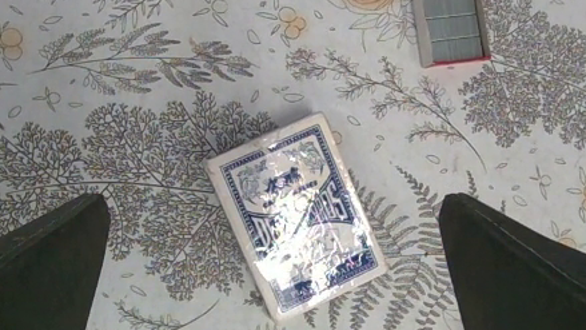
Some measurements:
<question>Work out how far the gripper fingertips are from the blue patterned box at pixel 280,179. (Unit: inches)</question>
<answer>5.5 in</answer>
